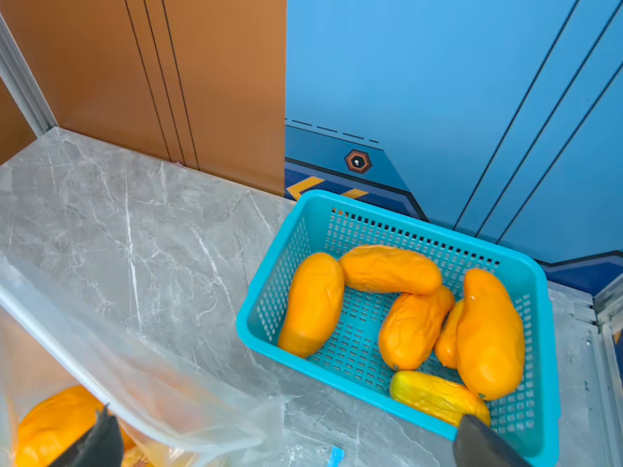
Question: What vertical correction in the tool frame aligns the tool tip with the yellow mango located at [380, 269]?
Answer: Down 175 mm

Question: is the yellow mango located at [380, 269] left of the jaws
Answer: No

